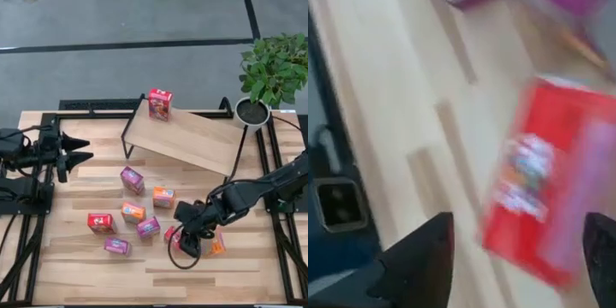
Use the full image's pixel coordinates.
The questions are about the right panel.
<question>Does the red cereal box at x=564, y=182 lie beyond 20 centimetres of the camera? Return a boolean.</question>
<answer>false</answer>
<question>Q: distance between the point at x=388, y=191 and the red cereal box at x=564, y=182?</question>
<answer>approximately 22.7 centimetres</answer>
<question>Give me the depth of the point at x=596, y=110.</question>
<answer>approximately 12.3 centimetres</answer>
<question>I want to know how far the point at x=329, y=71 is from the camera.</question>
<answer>approximately 37.0 centimetres</answer>
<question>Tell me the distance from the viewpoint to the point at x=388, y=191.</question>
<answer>approximately 32.8 centimetres</answer>
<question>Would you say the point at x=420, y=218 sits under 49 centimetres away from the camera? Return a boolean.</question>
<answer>true</answer>
